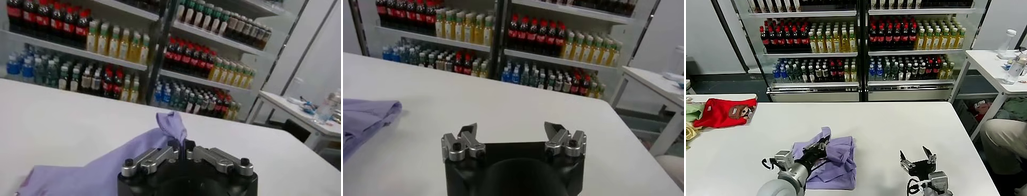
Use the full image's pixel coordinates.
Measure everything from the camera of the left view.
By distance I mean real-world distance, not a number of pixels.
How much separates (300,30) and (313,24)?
168 millimetres

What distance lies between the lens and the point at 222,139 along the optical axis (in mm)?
523

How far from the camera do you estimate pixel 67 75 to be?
1207 millimetres

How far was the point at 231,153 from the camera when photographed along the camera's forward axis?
472 mm

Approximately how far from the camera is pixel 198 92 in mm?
1577

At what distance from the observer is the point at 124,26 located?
1.437 meters

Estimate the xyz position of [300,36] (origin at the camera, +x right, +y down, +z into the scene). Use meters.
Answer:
(1.658, -0.802, 2.225)

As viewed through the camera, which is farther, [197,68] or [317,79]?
[317,79]

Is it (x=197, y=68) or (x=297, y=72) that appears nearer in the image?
(x=197, y=68)

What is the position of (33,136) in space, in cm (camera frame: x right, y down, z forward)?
(-25.6, 7.0, 32.1)

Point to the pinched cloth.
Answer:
(170, 123)

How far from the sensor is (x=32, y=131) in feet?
1.081

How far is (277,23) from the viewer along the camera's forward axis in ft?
4.762

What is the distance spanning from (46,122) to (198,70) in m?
1.222

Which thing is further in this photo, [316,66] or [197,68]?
[316,66]

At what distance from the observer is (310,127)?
1.069 meters

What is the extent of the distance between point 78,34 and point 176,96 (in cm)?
82.7

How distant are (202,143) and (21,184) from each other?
375 millimetres
